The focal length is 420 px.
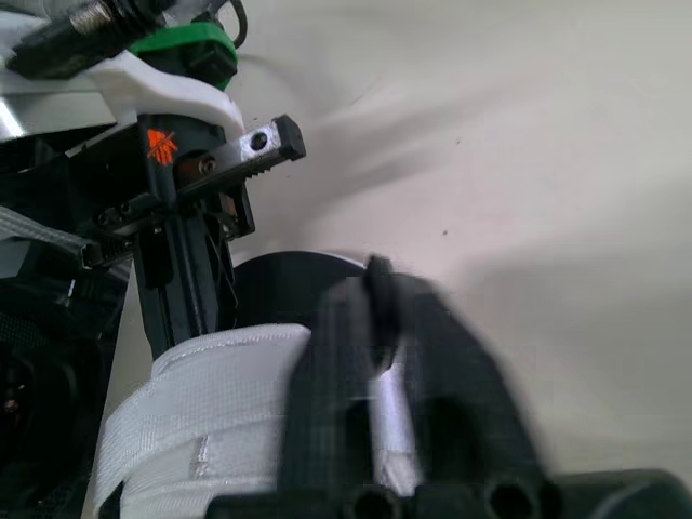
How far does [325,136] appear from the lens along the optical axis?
0.677 ft

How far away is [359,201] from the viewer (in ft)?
0.601

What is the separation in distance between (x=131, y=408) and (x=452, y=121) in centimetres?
15.5

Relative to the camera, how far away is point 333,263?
0.541 feet

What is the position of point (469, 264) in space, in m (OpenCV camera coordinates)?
(0.042, 0.001, 0.149)

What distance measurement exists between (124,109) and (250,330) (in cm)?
8.0

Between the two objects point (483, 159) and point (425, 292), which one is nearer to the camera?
point (425, 292)

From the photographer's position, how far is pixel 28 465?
0.250 meters

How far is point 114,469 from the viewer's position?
0.095 m

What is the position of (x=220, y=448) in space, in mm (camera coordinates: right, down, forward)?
(-28, 40, 89)

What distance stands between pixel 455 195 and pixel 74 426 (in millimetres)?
278

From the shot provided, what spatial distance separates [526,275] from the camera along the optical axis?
138mm

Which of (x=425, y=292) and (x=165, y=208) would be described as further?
(x=165, y=208)

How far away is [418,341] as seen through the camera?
72 millimetres

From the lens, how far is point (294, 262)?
0.162 m

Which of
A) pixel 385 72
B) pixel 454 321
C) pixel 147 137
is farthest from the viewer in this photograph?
pixel 385 72

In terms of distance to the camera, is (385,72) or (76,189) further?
(385,72)

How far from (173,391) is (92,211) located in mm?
72

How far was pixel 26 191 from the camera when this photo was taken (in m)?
0.132

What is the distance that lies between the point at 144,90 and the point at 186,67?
0.053 m

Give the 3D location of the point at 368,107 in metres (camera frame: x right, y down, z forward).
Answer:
(0.009, -0.074, 0.201)

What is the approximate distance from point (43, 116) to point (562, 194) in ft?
0.527

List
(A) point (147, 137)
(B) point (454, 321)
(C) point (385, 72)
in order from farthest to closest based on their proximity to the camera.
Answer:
1. (C) point (385, 72)
2. (A) point (147, 137)
3. (B) point (454, 321)
